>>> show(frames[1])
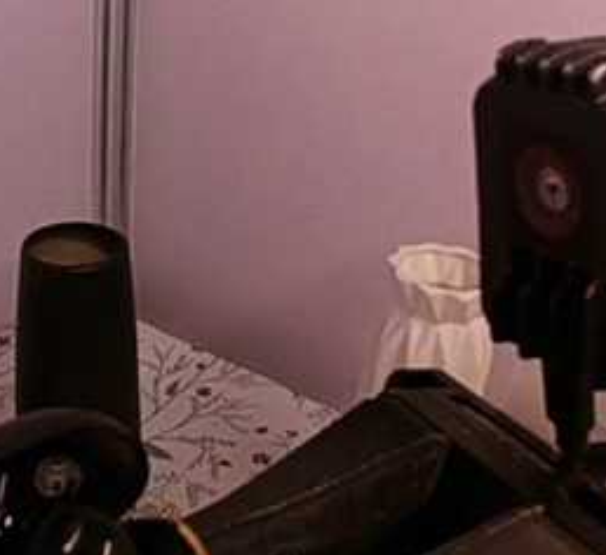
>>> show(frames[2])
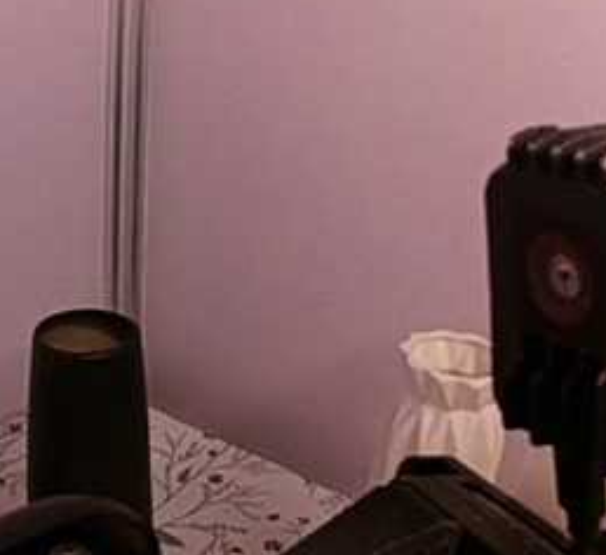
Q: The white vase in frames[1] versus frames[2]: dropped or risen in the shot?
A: Risen
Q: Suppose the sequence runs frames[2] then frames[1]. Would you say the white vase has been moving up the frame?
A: Yes
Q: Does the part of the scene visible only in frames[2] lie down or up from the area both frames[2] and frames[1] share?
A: Up
